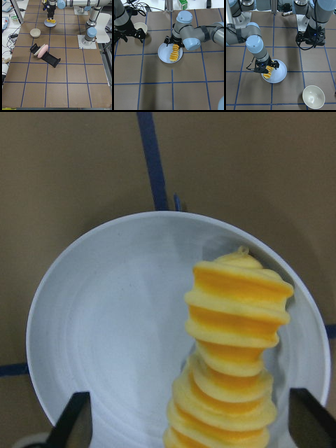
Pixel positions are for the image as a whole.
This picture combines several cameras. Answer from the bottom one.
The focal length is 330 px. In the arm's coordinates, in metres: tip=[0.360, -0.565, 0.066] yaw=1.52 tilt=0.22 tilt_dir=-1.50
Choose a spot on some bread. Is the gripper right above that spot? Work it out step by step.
Bread: at (232, 349)
Spot straight below the gripper: (195, 371)
Offset right in the image ≈ 0.021 m
Offset up in the image ≈ 0.016 m
Image right, in the arm's axes = (cos(yaw), sin(yaw)) = (cos(1.52), sin(1.52)) = (0.051, 0.999)
Image up, in the arm's axes = (-sin(yaw), cos(yaw)) = (-0.999, 0.051)
Move = offset right × image right + offset up × image up = 0.021 × (0.051, 0.999) + 0.016 × (-0.999, 0.051) = (-0.015, 0.022) m
New position = tip + move = (0.360, -0.565) + (-0.015, 0.022) = (0.345, -0.543) m
Length of the move = √((-0.015)² + 0.022²) = 0.027 m
Lined up (within 0.02 m)? 0.027 ≥ 0.02, so no
